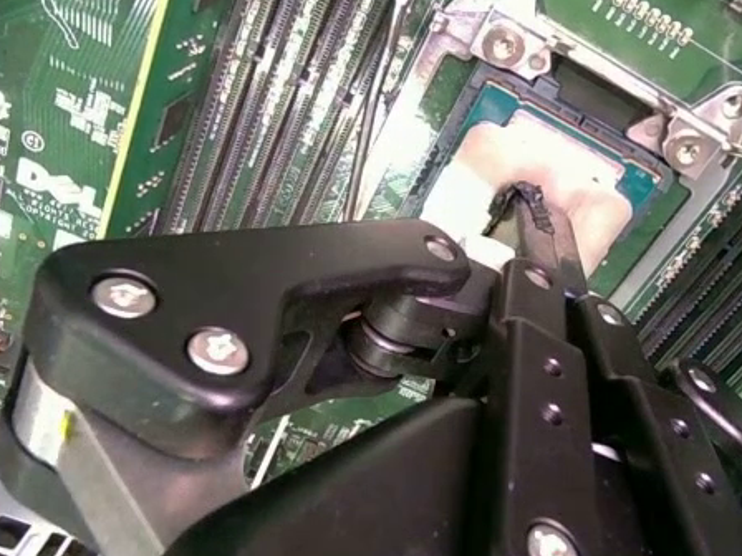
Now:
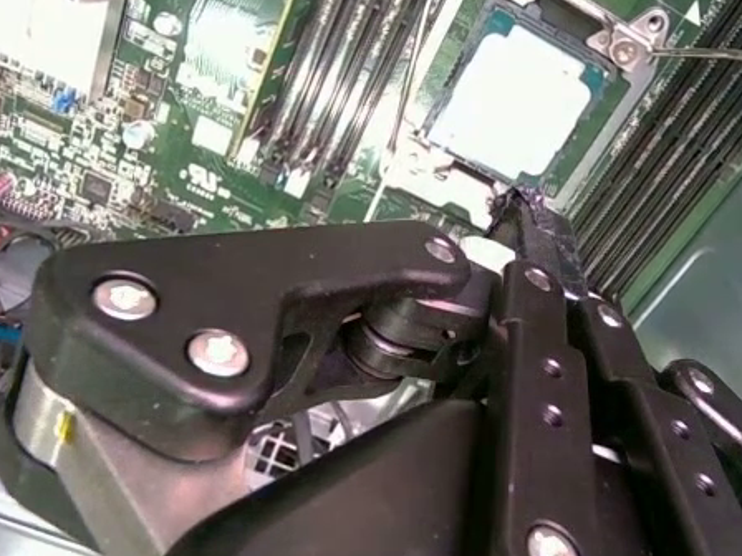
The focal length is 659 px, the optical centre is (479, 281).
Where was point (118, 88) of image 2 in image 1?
out of view
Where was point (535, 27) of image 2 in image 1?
[549, 112]
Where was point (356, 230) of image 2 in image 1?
on the gripper
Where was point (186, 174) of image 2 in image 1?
hidden
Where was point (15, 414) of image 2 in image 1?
on the gripper
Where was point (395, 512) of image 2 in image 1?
on the gripper
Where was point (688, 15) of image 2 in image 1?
out of view
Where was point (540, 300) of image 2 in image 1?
on the gripper
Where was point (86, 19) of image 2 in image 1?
out of view
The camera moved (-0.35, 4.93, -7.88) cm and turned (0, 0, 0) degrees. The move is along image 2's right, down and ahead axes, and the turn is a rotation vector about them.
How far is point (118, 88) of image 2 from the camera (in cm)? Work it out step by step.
Same point in image 1: out of view, so can't triangulate
Depth by eye ≈ 24.4 cm
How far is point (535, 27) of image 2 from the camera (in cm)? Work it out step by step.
Same point in image 1: (549, 112)
Lens distortion: small
With the camera's turn undone = (549, 112) rotated by (0, 0, 0) degrees = (549, 112)
Disparity in y = 112 - 27 = 85 px
Pixels from centre = 112 - 281 = -169 px
Depth = (focal length · move down - pixels from centre · move ahead) / disparity = (659 · 4.93 - (-169) · (-7.88)) / 85 = (3248.87 - 1331.72) / 85 = 1917.15 / 85 = 22.6 cm
